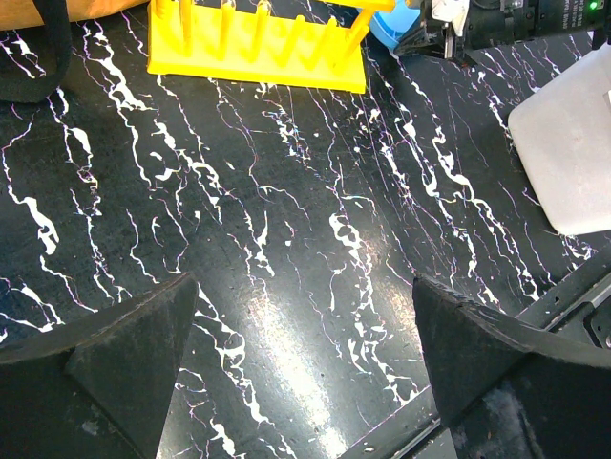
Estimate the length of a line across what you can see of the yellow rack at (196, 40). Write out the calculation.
Actual size ≈ 21.3 cm
Edges: (149, 46), (359, 46)
Size in the image = 359 − 149 = 210 px
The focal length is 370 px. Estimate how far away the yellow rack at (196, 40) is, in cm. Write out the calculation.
Distance = focal length × actual size ÷ size in the image = 370 × 21.3 ÷ 210 = 37.5 cm
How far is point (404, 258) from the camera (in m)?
0.404
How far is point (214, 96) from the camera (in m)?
0.381
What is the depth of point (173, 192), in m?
0.346
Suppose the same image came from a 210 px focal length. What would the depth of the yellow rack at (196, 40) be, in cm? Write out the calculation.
Distance = focal length × actual size ÷ size in the image = 210 × 21.3 ÷ 210 = 21.3 cm
